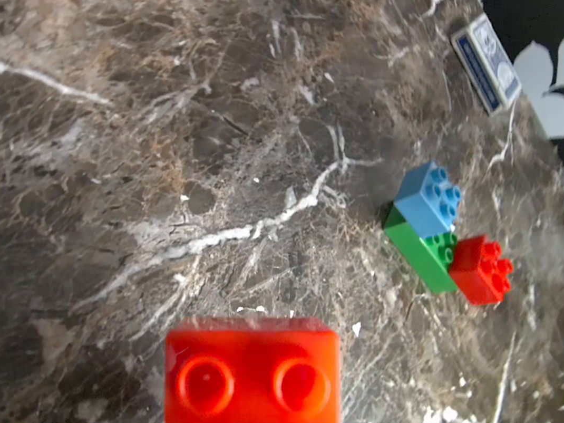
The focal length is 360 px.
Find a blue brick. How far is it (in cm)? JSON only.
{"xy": [427, 199], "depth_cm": 21.8}
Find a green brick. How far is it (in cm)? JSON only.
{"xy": [427, 253], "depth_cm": 24.2}
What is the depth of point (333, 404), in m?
0.063
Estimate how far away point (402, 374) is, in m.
0.228
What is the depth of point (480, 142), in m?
0.366
